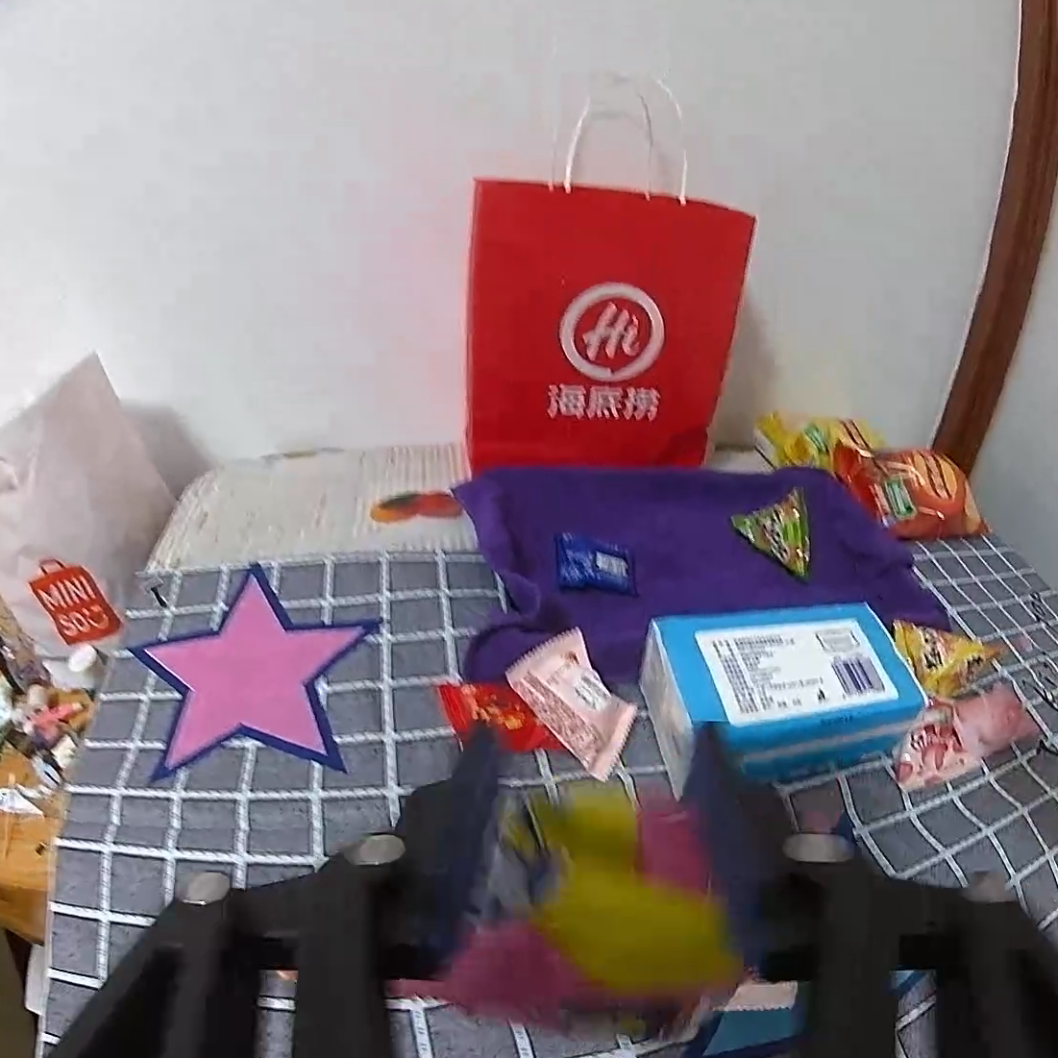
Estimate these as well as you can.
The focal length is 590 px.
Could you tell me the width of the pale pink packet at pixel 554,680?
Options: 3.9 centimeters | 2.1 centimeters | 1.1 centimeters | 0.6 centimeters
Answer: 3.9 centimeters
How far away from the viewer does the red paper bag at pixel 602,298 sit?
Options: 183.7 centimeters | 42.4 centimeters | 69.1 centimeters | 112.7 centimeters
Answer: 42.4 centimeters
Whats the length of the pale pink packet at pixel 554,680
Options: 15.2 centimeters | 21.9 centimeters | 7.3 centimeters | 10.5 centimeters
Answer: 7.3 centimeters
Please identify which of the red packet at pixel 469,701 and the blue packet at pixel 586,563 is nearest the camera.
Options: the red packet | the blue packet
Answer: the red packet
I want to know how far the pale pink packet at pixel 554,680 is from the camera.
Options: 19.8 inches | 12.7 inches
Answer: 12.7 inches
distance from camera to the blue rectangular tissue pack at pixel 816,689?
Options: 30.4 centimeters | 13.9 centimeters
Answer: 30.4 centimeters
